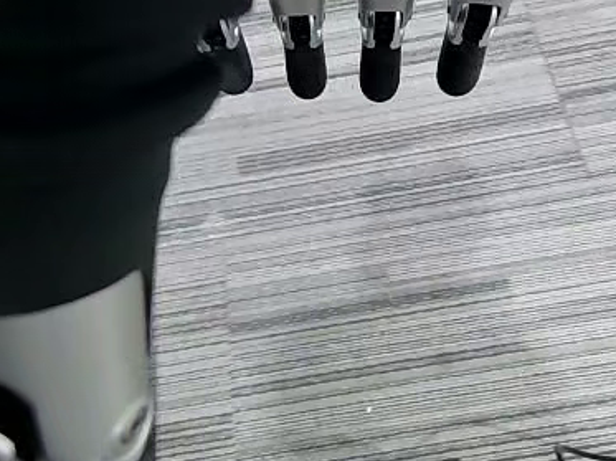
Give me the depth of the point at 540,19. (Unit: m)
0.686 metres.
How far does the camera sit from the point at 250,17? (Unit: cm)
The depth is 74.4 centimetres.
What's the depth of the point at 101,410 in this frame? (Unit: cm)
7.5 centimetres from the camera.
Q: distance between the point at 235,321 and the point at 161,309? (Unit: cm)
Around 8.9 centimetres.
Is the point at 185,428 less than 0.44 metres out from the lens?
No
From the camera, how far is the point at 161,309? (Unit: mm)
Estimated at 619 millimetres.
